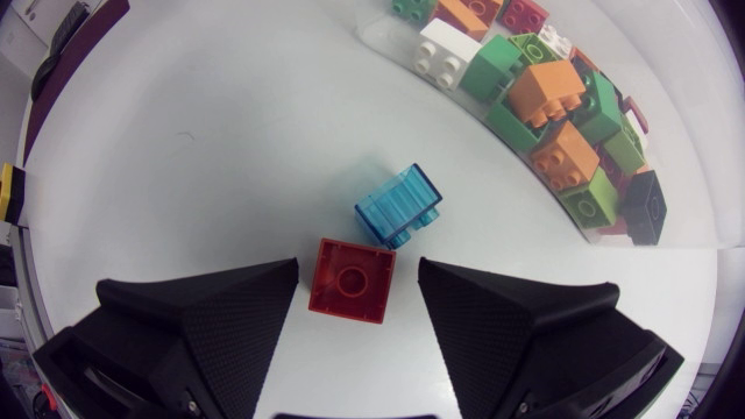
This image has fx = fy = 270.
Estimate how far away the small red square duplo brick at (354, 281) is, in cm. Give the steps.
Physical size ≈ 3.1 cm
Edge pixels: (315, 274), (388, 288)
Size in the image = √((388 - 315)² + (288 - 274)²) = 74 px
Distance = focal length · physical size / size in the image = 270 · 3.1 / 74 = 11.3 cm
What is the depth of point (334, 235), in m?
0.131
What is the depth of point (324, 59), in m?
0.156
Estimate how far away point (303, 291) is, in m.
0.124
